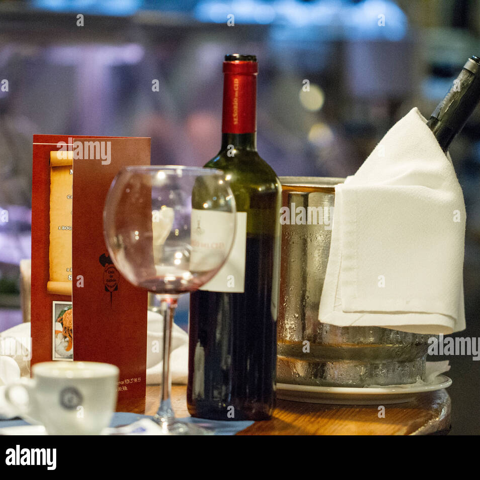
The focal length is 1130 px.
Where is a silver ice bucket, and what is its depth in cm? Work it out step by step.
Location: (302, 304)
Edge pixels: (280, 177), (361, 384)
Apparent size = √((361 - 280)² + (384 - 177)²) = 222 px
Physical size ≈ 19.9 cm
Distance from the camera = focal length × physical size / apparent size = 1130 × 19.9 / 222 = 101.3 cm
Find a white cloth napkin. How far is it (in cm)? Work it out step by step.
Location: (398, 238)
Edge pixels: (389, 328), (414, 108)
Apparent size = √((414 - 389)² + (328 - 108)²) = 221 px
Physical size ≈ 19.0 cm
Distance from the camera = focal length × physical size / apparent size = 1130 × 19.0 / 221 = 97.1 cm
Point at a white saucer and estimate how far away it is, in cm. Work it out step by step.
Location: (359, 393)
Edge pixels: (278, 395), (450, 384)
Apparent size = √((450 - 278)² + (395 - 384)²) = 172 px
Physical size ≈ 15.7 cm
Distance from the camera = focal length × physical size / apparent size = 1130 × 15.7 / 172 = 103.1 cm
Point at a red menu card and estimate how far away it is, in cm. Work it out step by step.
Location: (84, 262)
Edge pixels: (66, 135), (119, 409)
Apparent size = √((119 - 66)² + (409 - 135)²) = 279 px
Physical size ≈ 24.4 cm
Distance from the camera = focal length × physical size / apparent size = 1130 × 24.4 / 279 = 98.8 cm
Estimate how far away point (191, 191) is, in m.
0.874
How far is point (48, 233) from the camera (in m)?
0.993
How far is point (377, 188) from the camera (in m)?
0.974
